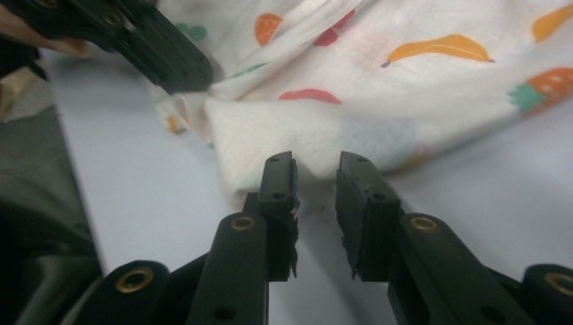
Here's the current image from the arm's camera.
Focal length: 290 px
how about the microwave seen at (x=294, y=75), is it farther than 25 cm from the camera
Not found.
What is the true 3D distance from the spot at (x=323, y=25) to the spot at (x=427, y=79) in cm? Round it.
6 cm.
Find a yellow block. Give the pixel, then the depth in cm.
No yellow block in this image.
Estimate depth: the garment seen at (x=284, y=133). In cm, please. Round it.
12 cm.
